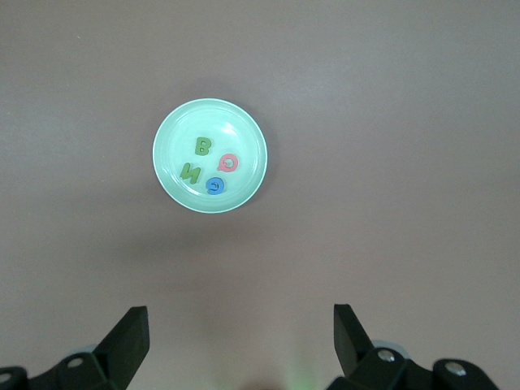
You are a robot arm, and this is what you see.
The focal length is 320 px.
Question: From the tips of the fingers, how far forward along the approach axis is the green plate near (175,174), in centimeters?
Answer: 41.2

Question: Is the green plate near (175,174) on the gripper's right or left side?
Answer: left

